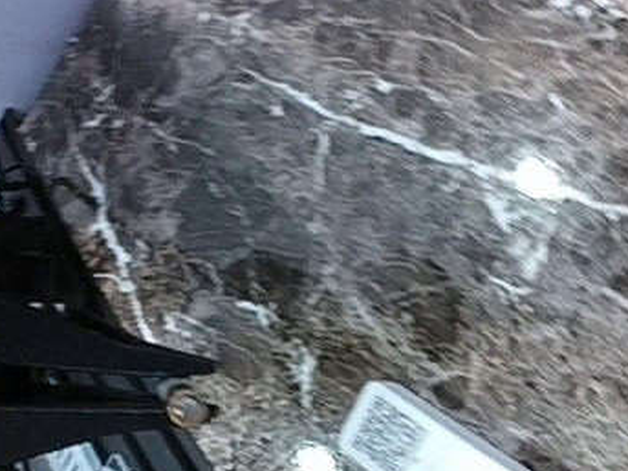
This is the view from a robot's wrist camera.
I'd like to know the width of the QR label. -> Best guess: 1.1 inches.
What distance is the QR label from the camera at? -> The camera is 10.1 inches from the QR label.
